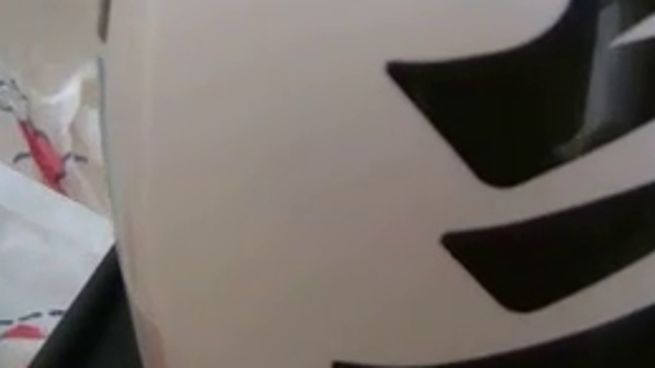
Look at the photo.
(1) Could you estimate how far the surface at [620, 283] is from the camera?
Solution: 6.1 centimeters
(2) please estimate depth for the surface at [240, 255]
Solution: 6.3 centimeters
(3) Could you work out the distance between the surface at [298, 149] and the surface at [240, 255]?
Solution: 1.0 centimeters
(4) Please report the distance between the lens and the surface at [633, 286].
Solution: 6.1 centimeters
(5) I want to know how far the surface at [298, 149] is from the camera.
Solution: 5.9 centimeters
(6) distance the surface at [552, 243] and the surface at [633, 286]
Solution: 0.8 centimeters
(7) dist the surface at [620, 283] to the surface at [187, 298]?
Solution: 3.4 centimeters
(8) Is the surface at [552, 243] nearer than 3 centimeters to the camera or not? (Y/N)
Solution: N
